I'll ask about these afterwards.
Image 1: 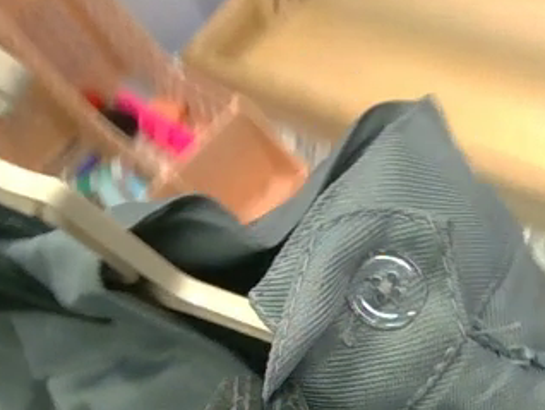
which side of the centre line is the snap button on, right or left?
Right.

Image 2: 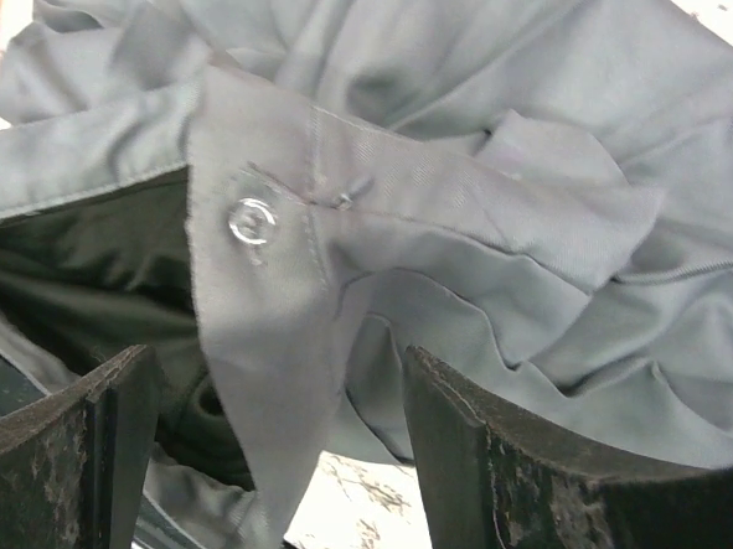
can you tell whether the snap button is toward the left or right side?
Left.

